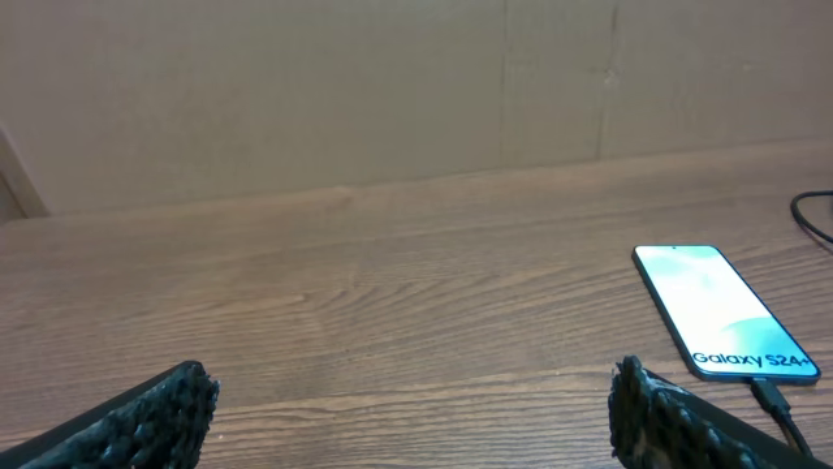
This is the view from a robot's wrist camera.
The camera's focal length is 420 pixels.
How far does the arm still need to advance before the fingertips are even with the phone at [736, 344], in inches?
Looks like 6.6 in.
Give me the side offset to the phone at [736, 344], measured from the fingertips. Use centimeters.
Something like 23.2 cm right.
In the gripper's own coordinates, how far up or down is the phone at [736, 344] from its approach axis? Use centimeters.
The gripper should go 13.3 cm down.
